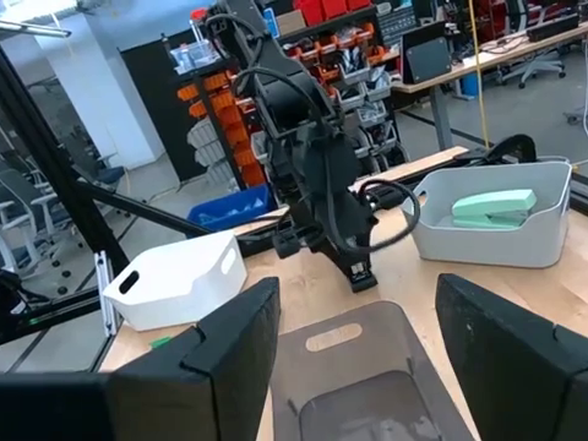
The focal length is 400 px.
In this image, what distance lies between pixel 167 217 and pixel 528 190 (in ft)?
1.919

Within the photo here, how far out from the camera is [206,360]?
6.2 cm

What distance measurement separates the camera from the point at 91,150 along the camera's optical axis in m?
4.658

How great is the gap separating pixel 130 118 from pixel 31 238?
1.711m

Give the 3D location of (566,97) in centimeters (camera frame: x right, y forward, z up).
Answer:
(253.7, 350.5, 114.7)

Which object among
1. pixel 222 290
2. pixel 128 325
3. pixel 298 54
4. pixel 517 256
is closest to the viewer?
pixel 517 256

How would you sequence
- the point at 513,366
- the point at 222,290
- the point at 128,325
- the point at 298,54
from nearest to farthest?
1. the point at 513,366
2. the point at 222,290
3. the point at 128,325
4. the point at 298,54

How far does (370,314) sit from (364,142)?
2.128 m

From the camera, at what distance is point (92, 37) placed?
4314 mm

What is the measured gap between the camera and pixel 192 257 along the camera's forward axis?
2.183 ft

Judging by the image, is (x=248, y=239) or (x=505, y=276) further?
(x=248, y=239)

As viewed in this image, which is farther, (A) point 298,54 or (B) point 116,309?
(A) point 298,54

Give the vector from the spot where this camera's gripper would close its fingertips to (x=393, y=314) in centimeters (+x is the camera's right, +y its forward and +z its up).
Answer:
(7.8, 26.3, -7.0)

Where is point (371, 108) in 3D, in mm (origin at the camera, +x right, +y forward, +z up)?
(465, 2328, 665)

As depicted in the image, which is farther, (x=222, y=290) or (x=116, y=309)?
(x=116, y=309)

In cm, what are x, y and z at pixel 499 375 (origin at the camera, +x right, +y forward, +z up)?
(3.9, 7.3, -3.0)

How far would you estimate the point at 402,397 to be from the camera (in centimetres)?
36.9

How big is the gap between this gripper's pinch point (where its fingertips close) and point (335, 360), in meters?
0.316

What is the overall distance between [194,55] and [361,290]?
255.7 cm

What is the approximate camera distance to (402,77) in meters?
2.249

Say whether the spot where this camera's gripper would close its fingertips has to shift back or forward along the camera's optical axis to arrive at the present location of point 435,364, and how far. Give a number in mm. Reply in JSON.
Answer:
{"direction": "forward", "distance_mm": 282}

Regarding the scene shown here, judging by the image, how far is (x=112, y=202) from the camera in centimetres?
70.5

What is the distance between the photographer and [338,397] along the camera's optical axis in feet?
1.303

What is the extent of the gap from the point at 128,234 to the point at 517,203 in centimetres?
362.9

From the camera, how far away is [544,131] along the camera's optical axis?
2.988m

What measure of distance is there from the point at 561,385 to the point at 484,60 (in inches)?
101.36

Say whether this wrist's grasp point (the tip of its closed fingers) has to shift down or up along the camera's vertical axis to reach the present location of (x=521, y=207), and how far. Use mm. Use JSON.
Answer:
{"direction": "up", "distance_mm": 36}
